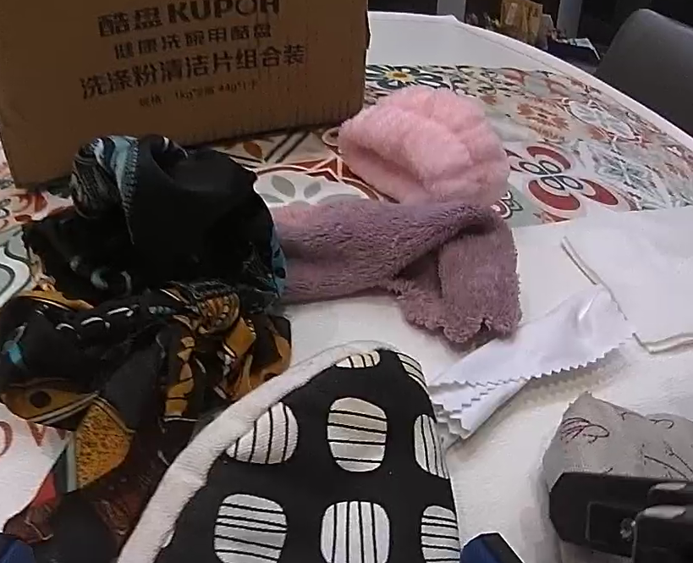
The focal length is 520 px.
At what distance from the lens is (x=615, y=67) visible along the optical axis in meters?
0.69

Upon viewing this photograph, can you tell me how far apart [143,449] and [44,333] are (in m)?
0.04

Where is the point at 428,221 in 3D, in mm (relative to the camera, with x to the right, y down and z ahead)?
(33, -24, 204)

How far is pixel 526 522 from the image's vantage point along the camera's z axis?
143 millimetres

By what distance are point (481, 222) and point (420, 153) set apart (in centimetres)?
5.4

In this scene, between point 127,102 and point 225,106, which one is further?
point 225,106

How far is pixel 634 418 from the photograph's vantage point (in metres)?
0.15

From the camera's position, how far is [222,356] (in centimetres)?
15.6

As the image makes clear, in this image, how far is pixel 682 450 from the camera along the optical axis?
0.15m

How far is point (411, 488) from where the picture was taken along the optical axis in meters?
0.12

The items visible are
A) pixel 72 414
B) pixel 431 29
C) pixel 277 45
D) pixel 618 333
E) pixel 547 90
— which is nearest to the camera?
pixel 72 414

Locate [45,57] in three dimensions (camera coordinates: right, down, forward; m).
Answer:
(-0.152, -0.131, 0.230)

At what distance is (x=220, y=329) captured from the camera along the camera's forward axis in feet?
0.51

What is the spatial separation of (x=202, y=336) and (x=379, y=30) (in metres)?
0.64

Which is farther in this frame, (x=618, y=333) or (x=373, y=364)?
(x=618, y=333)

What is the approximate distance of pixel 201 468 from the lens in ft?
0.33

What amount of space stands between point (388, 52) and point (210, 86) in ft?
1.09

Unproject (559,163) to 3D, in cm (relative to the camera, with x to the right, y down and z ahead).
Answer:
(15.9, -9.2, 35.8)

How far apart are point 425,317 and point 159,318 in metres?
0.10

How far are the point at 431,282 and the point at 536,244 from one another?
90mm

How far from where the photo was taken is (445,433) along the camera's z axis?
0.16m

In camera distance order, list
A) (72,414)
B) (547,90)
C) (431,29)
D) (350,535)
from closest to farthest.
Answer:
(350,535) → (72,414) → (547,90) → (431,29)

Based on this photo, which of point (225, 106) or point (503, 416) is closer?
point (503, 416)
